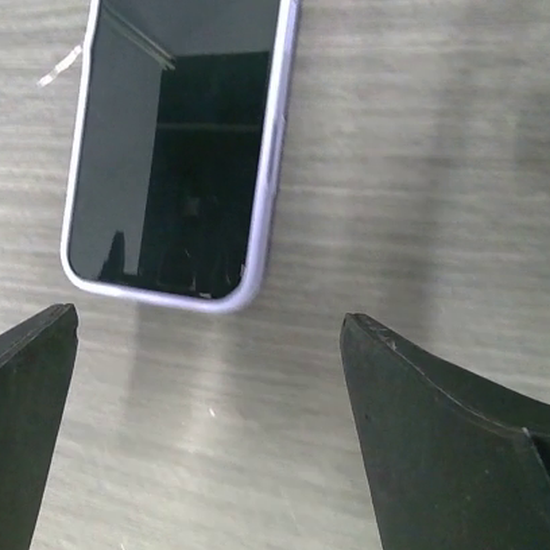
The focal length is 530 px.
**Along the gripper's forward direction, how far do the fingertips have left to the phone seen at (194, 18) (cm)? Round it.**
10

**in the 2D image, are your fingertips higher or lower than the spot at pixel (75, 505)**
higher

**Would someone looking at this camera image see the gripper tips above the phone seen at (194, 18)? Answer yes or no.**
no

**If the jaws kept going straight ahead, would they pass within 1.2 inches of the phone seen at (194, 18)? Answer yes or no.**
no

